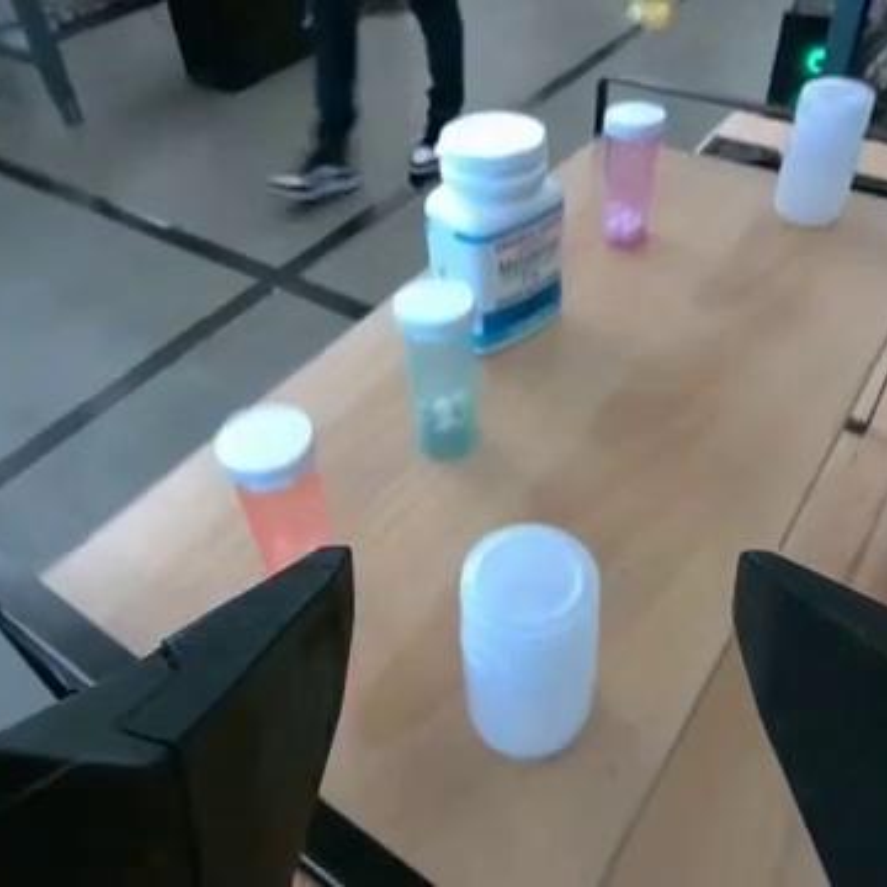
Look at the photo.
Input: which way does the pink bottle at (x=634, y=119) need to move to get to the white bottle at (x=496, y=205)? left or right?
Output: left
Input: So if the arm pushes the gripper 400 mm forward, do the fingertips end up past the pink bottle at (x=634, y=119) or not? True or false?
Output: true
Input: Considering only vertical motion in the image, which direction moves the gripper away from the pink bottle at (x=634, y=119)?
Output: down
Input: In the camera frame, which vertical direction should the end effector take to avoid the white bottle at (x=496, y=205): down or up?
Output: down
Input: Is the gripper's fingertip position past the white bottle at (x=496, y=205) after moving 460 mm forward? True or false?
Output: true
